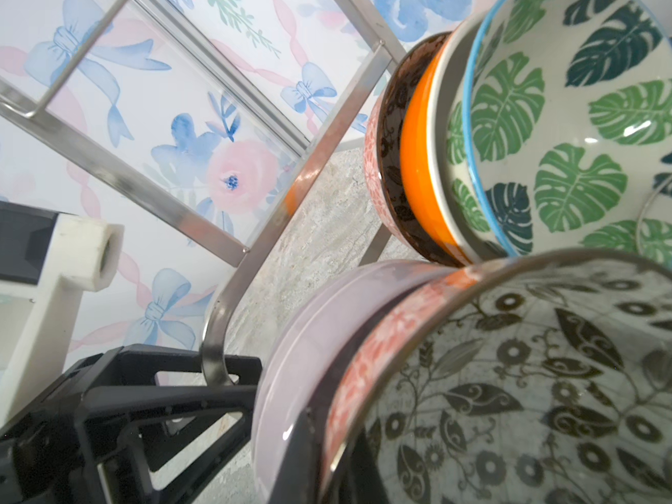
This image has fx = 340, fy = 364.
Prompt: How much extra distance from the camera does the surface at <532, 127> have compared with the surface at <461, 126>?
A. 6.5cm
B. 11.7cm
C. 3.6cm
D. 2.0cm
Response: A

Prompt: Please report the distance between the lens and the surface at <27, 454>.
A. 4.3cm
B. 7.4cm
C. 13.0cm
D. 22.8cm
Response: C

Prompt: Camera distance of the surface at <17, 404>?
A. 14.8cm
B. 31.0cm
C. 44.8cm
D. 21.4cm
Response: A

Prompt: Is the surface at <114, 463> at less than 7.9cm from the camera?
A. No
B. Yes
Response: A

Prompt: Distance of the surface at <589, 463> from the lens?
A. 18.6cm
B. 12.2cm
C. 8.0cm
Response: B

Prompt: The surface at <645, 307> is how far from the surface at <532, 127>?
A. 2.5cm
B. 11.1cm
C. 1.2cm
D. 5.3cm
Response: B

